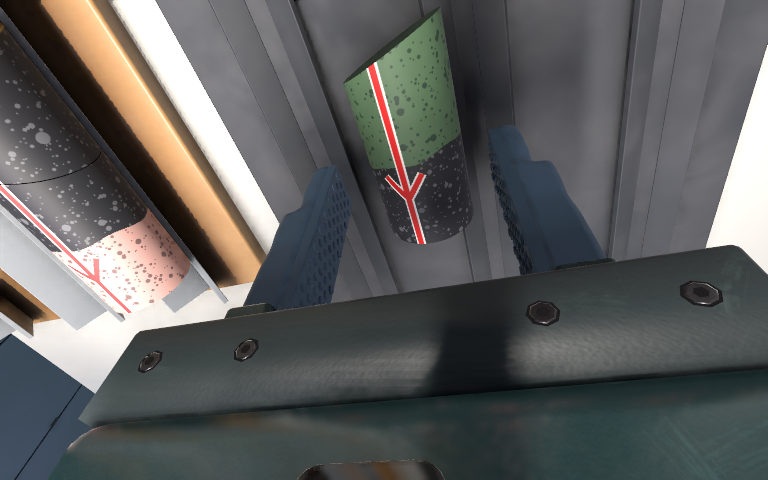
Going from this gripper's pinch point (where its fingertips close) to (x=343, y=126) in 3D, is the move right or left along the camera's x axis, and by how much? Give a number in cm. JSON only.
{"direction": "left", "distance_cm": 3.2}

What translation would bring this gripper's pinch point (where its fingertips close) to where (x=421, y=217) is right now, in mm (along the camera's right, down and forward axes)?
(5, 17, 19)

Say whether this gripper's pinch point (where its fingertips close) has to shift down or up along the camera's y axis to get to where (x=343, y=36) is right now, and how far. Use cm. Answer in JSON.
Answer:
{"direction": "up", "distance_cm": 5.9}

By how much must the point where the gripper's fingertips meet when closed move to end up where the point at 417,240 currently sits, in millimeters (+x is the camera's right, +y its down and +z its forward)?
(4, 27, 29)

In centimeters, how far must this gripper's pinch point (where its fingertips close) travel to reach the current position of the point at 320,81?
6.1

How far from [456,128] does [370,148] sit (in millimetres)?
36

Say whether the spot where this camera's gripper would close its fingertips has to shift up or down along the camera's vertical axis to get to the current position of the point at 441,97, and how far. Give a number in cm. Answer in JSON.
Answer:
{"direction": "up", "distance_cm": 2.6}

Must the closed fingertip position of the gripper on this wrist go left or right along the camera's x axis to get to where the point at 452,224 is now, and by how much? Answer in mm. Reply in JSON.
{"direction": "right", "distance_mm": 19}

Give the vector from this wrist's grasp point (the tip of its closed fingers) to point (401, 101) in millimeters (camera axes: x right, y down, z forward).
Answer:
(-6, -22, -12)

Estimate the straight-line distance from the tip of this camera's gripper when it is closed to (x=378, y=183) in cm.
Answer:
2.6

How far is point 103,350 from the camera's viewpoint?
0.321 meters

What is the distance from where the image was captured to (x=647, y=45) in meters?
0.158

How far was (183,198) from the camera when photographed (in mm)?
208

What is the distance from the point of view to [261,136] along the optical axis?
192 mm

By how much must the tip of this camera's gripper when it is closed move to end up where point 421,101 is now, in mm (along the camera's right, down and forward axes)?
(2, -23, -11)

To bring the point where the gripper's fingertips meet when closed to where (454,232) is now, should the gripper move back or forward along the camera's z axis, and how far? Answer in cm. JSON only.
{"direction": "forward", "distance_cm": 2.7}

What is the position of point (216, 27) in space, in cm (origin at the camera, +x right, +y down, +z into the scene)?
(-7.1, -9.0, 16.2)

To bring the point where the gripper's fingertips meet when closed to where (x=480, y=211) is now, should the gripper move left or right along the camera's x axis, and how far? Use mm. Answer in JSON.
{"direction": "right", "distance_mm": 42}

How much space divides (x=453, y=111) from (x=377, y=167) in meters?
0.038

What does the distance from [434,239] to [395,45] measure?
0.083 m
